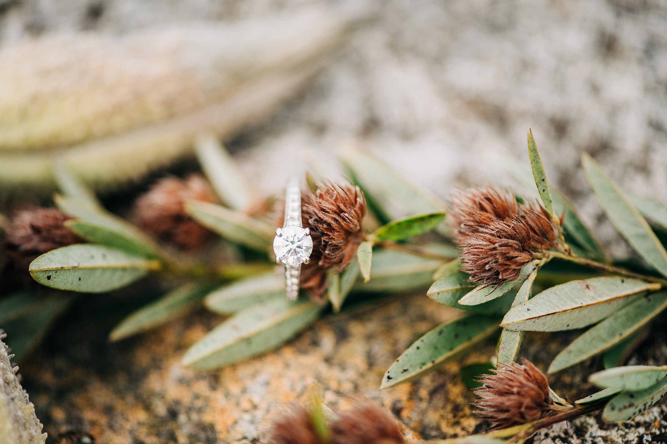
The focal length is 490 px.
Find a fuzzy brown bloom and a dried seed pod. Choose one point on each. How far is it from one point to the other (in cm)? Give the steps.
Fuzzy brown bloom: pixel (331, 232), depth ≈ 8.1 cm
Dried seed pod: pixel (515, 396), depth ≈ 7.1 cm
Offset in the image plane ≈ 3.6 cm
Depth offset = 8.1 - 7.1 = 1.0 cm
Straight-line distance = √(offset in the image plane² + depth offset²) = √(3.6² + 1.0²) = 3.7 cm
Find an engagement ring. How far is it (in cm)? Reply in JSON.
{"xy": [292, 239], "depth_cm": 8.4}
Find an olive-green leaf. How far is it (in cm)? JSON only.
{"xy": [574, 304], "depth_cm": 7.8}
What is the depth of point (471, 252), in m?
0.076
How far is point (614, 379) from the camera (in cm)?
6.8
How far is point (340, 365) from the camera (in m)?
0.103
